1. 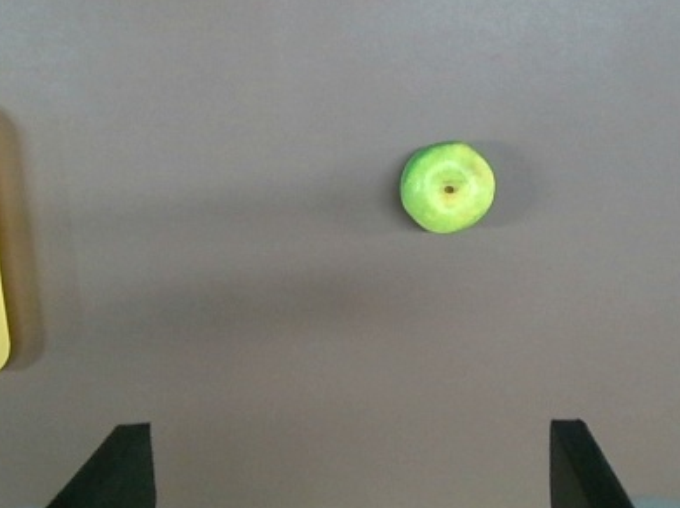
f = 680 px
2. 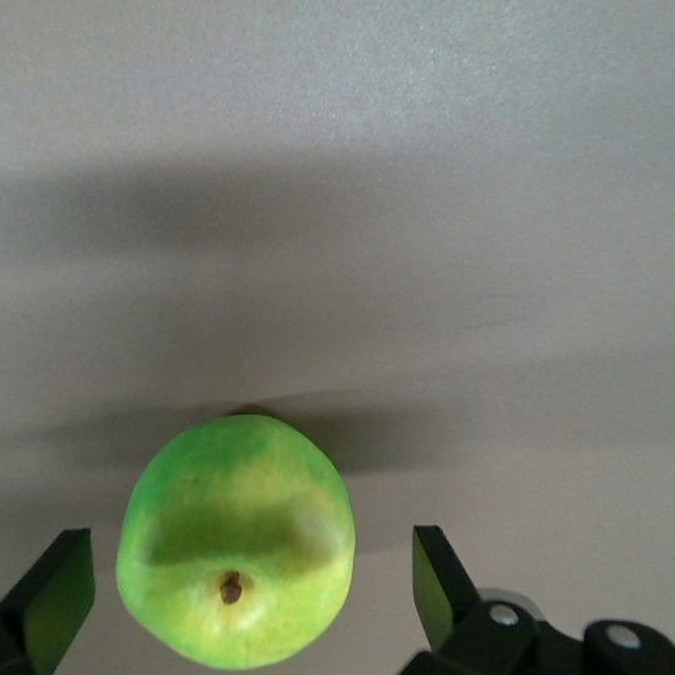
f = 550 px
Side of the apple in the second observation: left.
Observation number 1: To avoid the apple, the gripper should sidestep left.
